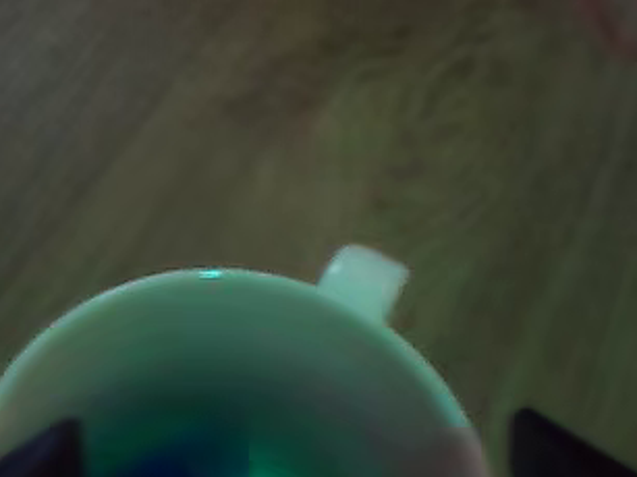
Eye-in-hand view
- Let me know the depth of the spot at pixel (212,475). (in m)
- about 0.191 m
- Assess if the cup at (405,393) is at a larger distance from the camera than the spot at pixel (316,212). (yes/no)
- no
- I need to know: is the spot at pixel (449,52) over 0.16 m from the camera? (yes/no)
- yes
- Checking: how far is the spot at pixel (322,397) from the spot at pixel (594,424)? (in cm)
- about 10.0 cm
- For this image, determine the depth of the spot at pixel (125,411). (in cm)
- about 16.9 cm
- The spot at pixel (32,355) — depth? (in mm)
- about 145 mm
